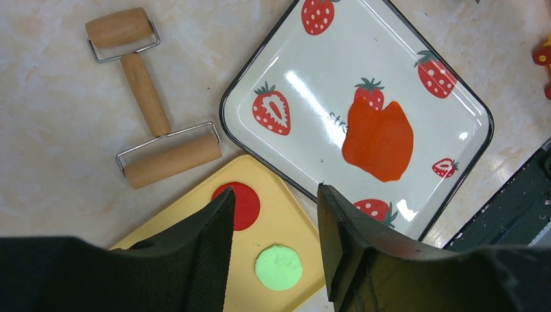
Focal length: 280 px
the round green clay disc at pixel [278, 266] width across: 6.2 centimetres
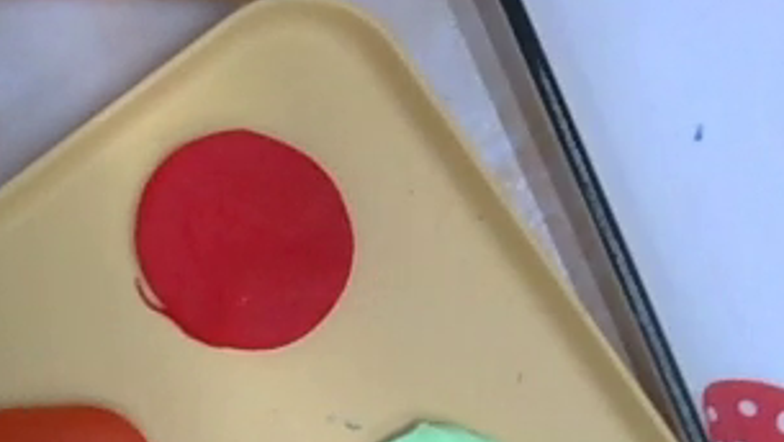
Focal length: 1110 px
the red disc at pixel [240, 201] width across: 6.2 centimetres
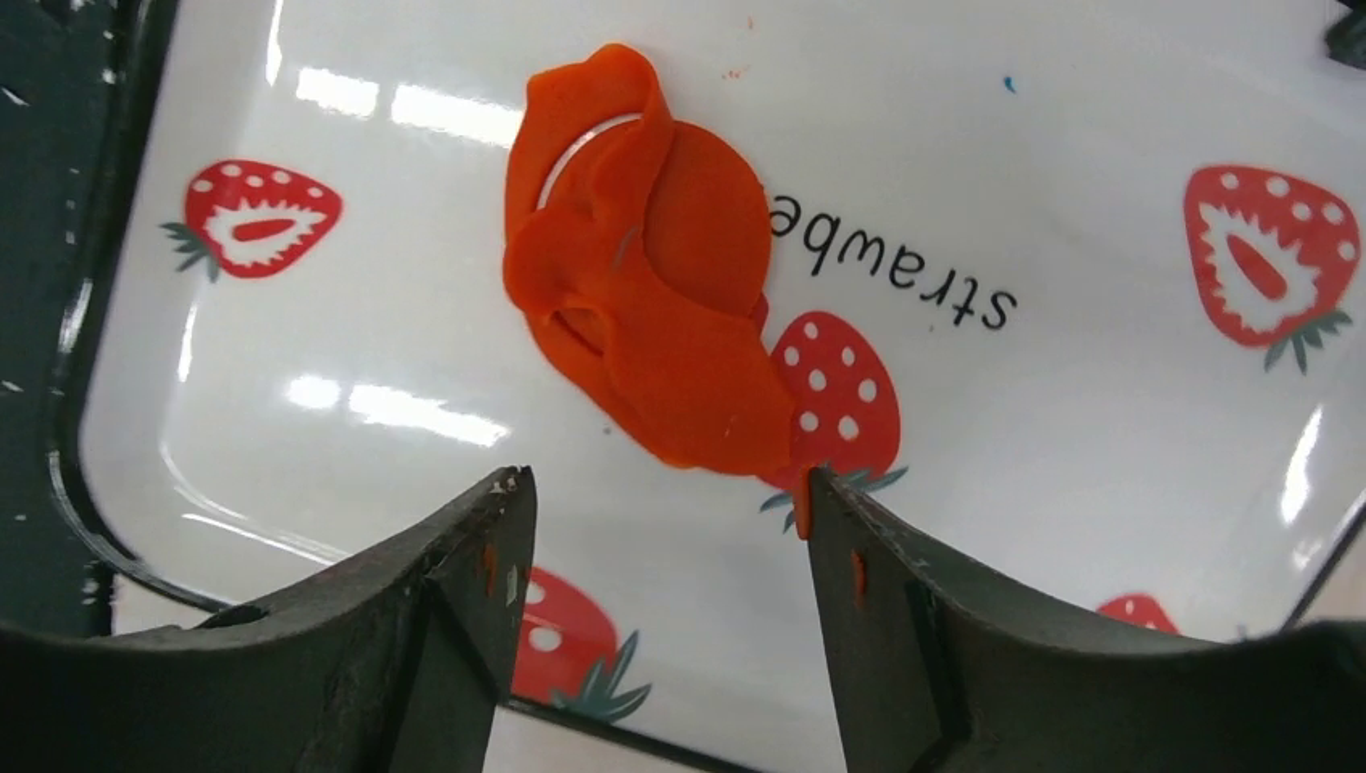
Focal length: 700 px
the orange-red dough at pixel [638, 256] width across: 7.3 centimetres
